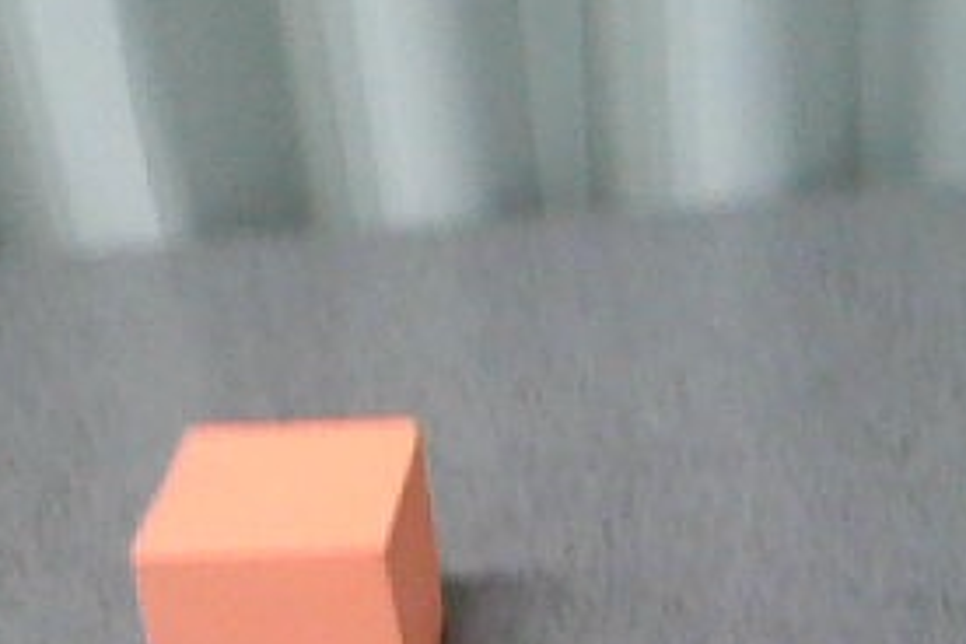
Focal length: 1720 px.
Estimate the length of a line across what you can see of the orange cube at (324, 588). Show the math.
True size ≈ 7.6 cm
Edge pixels: (142, 596), (440, 584)
Size in the image = √((440 − 142)² + (596 − 584)²) = 298 px
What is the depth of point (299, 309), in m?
0.663
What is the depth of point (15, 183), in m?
0.756
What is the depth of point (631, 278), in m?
0.656
